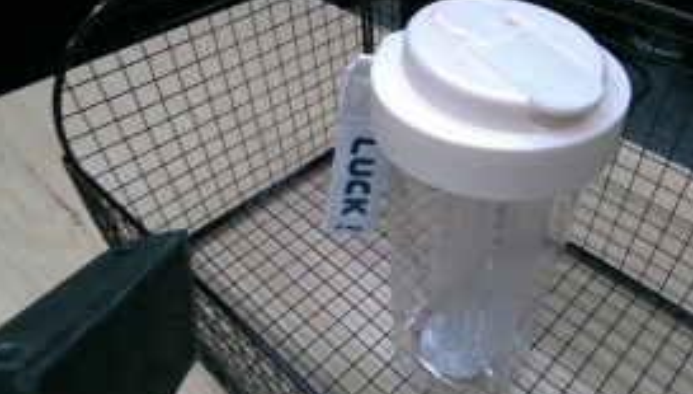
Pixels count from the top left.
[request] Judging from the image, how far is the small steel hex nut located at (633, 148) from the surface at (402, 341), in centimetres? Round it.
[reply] small steel hex nut not visible
